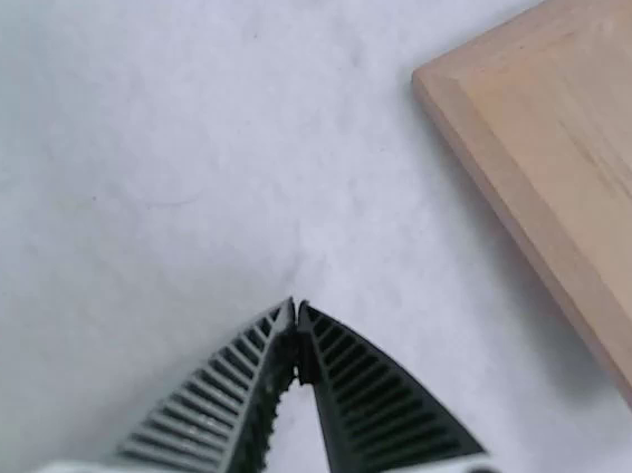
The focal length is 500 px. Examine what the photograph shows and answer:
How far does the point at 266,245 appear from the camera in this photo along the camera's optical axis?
14.4 cm

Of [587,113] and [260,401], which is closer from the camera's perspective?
[260,401]

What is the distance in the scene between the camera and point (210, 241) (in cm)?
14.4

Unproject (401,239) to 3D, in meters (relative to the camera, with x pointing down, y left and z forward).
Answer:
(0.001, -0.024, 0.142)

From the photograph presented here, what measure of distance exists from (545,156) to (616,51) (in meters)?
0.039

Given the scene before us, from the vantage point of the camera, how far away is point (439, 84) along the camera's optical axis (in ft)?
0.483

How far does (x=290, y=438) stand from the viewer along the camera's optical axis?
137 millimetres

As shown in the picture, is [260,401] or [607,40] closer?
[260,401]

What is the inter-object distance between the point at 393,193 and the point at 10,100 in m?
0.119

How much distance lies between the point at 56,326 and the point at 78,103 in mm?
66

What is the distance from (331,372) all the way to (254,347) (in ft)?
0.057

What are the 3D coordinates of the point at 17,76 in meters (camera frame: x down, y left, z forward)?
(-0.049, 0.091, 0.155)

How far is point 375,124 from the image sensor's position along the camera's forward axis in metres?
0.147

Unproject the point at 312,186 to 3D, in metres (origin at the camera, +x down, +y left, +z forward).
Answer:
(-0.014, 0.001, 0.145)

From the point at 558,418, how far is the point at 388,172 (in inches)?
3.24

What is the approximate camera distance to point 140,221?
0.146m

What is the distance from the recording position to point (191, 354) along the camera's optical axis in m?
0.141

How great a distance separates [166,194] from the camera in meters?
0.147

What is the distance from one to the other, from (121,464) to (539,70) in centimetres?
14.4

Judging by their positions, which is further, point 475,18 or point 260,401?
point 475,18

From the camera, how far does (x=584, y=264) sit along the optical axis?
136mm
